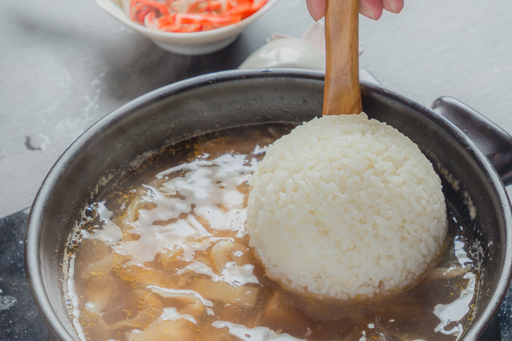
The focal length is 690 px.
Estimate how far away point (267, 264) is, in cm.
33.4
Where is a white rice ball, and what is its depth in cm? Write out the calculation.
Pixel: (345, 208)
Opposite edges: (248, 202), (445, 216)
Apparent size = sqrt((445 - 248)^2 + (216 - 202)^2) = 197 px
Real size ≈ 9.3 cm
Distance from the camera = focal length * real size / apparent size = 690 * 9.3 / 197 = 32.6 cm
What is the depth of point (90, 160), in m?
0.343
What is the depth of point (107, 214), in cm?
35.6
